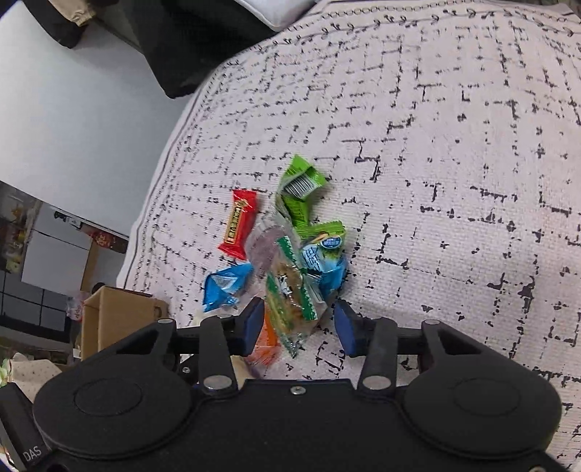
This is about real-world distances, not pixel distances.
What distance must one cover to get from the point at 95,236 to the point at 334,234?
1.767 m

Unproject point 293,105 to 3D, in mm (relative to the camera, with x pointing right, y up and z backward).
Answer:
(-4, 153, -285)

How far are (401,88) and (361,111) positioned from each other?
0.046 meters

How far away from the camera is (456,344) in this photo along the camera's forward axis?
74 millimetres

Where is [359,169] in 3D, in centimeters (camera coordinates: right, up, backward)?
(5.0, 5.6, -21.1)

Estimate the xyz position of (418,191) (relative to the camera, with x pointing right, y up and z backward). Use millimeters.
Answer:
(83, 33, -173)

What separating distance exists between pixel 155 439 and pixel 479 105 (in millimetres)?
248

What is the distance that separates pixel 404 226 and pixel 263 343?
143 millimetres

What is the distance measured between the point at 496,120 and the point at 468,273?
0.117 m

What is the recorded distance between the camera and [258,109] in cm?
31.8

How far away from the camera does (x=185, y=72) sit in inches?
17.21

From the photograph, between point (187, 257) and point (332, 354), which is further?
point (187, 257)

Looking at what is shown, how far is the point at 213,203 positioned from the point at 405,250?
0.778ft

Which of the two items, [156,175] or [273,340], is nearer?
[273,340]

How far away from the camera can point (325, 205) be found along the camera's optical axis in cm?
22.2

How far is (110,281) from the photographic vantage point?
1.616 metres

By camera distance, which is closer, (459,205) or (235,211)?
(459,205)

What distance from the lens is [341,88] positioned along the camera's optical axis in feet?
0.825

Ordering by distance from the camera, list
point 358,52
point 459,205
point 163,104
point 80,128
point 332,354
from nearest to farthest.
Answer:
point 459,205 → point 332,354 → point 358,52 → point 80,128 → point 163,104

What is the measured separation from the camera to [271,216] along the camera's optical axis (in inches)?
9.90

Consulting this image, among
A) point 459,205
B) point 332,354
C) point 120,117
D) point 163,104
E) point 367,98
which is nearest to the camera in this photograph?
point 459,205

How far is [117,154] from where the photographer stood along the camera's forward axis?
1098 mm

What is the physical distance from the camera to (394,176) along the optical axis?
18.8 centimetres
